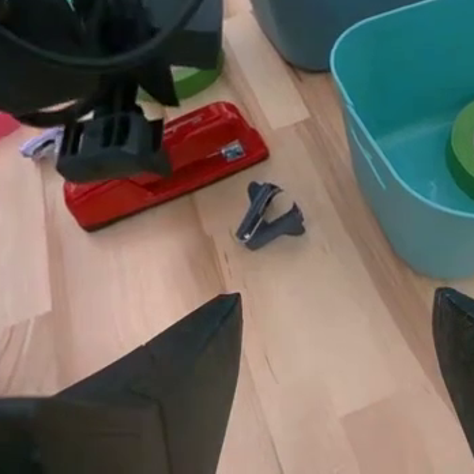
Q1. Would you need to slide right to line up with the grey staple remover near 266,215? Answer yes or no.
A1. No

Q2. What's the approach-axis offset to the grey staple remover near 266,215 from the fingertips? Use a full sentence.
A2. Along the gripper's pointing direction, the grey staple remover near 266,215 lies ahead of the fingertips by 0.269 m.

